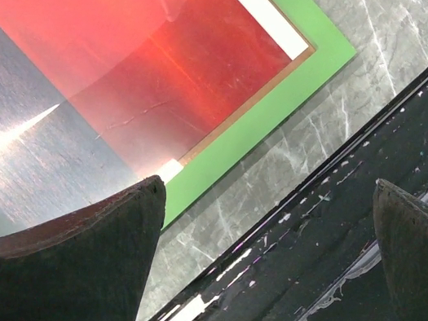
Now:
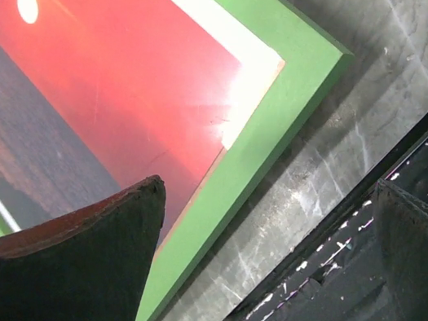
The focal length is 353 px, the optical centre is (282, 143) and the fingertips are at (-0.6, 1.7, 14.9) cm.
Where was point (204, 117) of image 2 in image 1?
[226, 79]
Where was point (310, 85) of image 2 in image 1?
[327, 71]
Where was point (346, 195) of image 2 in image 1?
[329, 157]
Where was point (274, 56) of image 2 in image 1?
[305, 44]
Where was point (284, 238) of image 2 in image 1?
[270, 193]
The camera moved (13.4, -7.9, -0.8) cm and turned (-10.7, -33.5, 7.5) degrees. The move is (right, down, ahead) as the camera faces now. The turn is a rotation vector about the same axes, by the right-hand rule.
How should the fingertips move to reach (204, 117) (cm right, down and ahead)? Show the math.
Match in image 1: (226, 79)
Lens distortion: small
Corrected for the turn = (226, 79) rotated by (10.7, 33.5, -7.5) degrees = (431, -8)
Shift in x = 431 - 204 = 227 px
Pixels from centre = 431 - 282 = 149 px
Depth = (focal length · move right - pixels from centre · move ahead) / shift = (353 · 13.4 - 149 · (-0.8)) / 227 = (4730.2 - (-119.2)) / 227 = 4849.4 / 227 = 21.4 cm
Right of the camera = (x - centre x) · depth / focal length = (204 - 282) · 21.4 / 353 = -4.7 cm
Down from the camera = (y - centre y) · depth / focal length = (117 - 143) · 21.4 / 353 = -1.6 cm
From the fingertips = (right, down, depth) - fingertips = (-4.7, -1.6, 21.4) - (-0.6, 1.7, 14.9) = (-4.1, -3.3, 6.5) cm
If I closed now, would that point be between the fingertips? no
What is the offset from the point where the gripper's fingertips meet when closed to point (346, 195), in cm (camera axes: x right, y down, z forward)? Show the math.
Match in image 1: (329, 157)
Lens distortion: small
Corrected for the turn = (329, 157) rotated by (10.7, 33.5, -7.5) degrees = (589, 57)
Shift in x = 589 - 346 = 243 px
Pixels from centre = 589 - 282 = 307 px
Depth = (focal length · move right - pixels from centre · move ahead) / shift = (353 · 13.4 - 307 · (-0.8)) / 243 = (4730.2 - (-245.6)) / 243 = 4975.8 / 243 = 20.5 cm
Right of the camera = (x - centre x) · depth / focal length = (346 - 282) · 20.5 / 353 = 3.7 cm
Down from the camera = (y - centre y) · depth / focal length = (195 - 143) · 20.5 / 353 = 3.0 cm
From the fingertips = (right, down, depth) - fingertips = (3.7, 3.0, 20.5) - (-0.6, 1.7, 14.9) = (4.3, 1.3, 5.6) cm
If I closed now, would that point be between the fingertips? no
